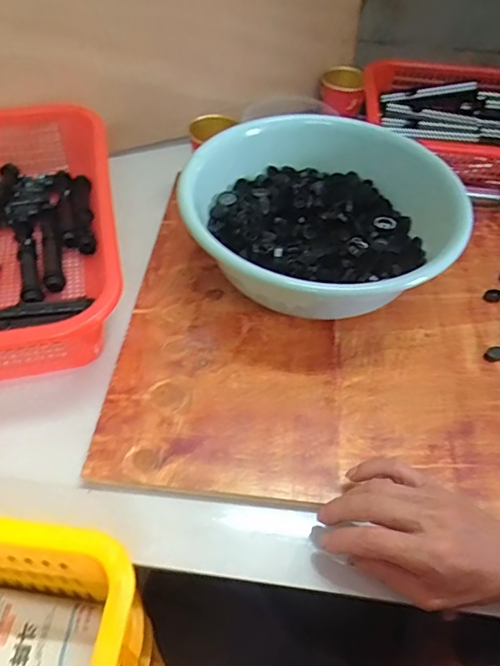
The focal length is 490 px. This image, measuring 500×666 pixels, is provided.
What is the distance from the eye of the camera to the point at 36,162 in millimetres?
675

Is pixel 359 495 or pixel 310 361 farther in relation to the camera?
pixel 310 361

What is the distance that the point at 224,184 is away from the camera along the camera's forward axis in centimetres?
60.7

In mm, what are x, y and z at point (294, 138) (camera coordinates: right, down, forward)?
(56, -246, 625)

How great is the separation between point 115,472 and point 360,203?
16.75 inches

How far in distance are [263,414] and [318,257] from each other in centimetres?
21.4

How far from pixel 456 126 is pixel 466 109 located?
47 mm

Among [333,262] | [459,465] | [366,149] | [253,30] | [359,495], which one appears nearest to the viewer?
[359,495]

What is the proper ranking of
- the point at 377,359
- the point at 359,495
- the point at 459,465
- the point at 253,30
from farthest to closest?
the point at 253,30 > the point at 377,359 > the point at 459,465 > the point at 359,495

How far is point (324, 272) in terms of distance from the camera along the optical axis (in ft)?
1.784

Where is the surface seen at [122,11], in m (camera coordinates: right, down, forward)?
(-0.170, -0.427, 0.658)

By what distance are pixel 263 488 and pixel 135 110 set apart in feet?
2.052

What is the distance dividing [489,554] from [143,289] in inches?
16.27

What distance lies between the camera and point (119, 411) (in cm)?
45.9

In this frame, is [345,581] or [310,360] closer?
[345,581]

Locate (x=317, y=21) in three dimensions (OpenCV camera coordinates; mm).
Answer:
(100, -466, 742)

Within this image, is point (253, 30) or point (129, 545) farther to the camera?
point (253, 30)

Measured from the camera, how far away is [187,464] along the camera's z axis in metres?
0.430

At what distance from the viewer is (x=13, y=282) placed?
1.861 feet

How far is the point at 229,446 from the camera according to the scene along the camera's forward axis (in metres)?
0.443

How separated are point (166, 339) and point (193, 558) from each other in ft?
0.705

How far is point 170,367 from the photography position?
19.35 inches

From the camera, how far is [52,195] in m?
0.654
